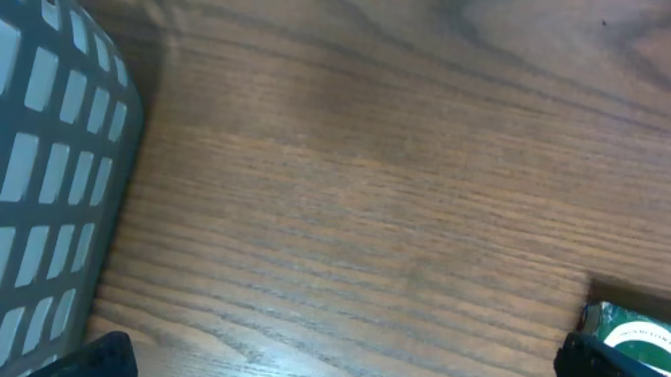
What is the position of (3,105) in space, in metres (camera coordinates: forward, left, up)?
(0.150, 0.114, 0.028)

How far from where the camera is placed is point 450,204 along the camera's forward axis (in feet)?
0.915

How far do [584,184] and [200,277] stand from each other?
0.254 metres

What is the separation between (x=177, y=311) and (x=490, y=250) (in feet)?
0.669

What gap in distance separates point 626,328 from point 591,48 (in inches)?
7.00

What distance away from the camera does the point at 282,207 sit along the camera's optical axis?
0.924 ft

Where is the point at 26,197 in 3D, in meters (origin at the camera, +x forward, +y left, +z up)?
(0.173, 0.123, -0.004)

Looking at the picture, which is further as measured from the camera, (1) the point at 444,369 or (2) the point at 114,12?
(2) the point at 114,12

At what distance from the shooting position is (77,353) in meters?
0.081

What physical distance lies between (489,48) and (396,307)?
0.590ft

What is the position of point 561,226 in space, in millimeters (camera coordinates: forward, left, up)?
(276, -145, -24)

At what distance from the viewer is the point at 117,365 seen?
8.9cm

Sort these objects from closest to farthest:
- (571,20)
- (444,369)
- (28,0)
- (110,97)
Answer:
(28,0) → (110,97) → (444,369) → (571,20)

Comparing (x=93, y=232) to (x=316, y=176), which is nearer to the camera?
(x=93, y=232)

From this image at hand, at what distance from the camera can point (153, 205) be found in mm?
284

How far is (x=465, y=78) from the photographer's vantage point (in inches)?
11.30

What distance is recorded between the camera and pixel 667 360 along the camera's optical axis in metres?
0.236

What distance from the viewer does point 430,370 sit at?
0.269 metres

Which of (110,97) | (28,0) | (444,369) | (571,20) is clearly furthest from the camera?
(571,20)

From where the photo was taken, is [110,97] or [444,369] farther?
[444,369]

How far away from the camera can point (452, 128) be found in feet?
0.931

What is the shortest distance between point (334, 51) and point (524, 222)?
0.543 feet

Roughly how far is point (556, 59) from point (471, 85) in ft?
0.193
